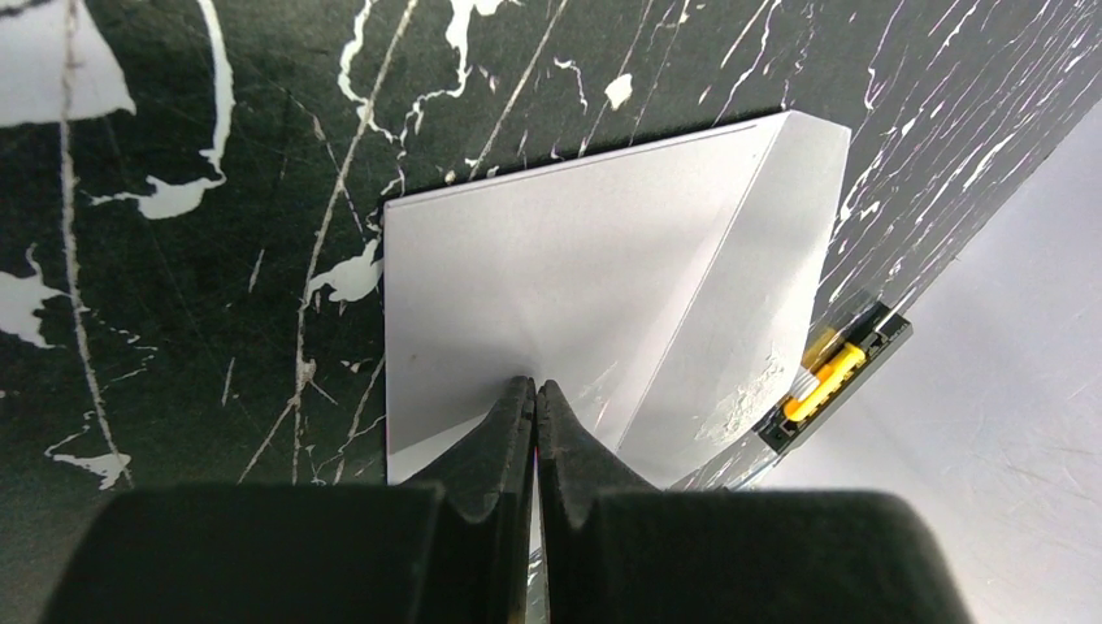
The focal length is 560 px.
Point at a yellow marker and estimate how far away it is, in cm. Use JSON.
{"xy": [832, 373], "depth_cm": 47.8}
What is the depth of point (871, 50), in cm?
14.9
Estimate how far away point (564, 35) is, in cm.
8.4
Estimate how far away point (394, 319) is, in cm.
10.2
